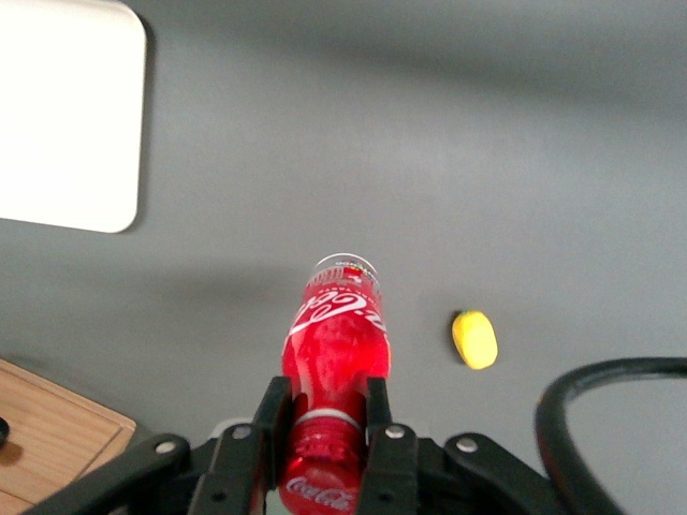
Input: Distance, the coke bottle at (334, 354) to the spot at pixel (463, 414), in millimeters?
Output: That's roughly 517 mm.
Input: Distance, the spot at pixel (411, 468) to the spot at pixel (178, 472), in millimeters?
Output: That's roughly 57 mm.
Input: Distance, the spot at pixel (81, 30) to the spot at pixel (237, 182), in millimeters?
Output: That's roughly 250 mm.
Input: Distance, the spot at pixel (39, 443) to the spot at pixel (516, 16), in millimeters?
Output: That's roughly 804 mm.
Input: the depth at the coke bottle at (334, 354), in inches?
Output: Looks like 6.3 in.
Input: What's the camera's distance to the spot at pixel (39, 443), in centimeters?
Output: I'd say 51.5 cm.
